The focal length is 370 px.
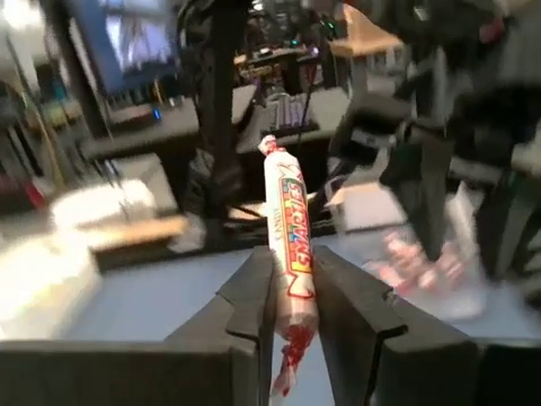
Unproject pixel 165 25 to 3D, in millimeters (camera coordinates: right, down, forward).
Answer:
(-355, -597, 1214)

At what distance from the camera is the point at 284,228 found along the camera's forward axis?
10.9 centimetres

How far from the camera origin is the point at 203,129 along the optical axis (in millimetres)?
520

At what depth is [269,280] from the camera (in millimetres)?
82

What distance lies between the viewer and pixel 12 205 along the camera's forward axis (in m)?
3.62

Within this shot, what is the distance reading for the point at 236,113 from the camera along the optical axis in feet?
3.53

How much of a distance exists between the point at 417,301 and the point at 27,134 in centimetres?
479.7

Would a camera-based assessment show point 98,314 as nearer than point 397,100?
No

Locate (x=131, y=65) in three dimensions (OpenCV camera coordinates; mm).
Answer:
(-388, -381, 1002)

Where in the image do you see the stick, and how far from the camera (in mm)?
(293, 250), 104 mm

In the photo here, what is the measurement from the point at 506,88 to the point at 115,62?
93.5 cm

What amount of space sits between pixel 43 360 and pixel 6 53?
16.260ft

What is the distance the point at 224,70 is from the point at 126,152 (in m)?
0.60

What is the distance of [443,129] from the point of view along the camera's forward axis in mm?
256

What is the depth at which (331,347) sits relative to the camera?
8.2 cm

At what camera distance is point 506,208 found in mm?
240

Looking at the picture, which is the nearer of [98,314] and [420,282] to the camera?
[420,282]

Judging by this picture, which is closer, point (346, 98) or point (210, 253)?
point (210, 253)
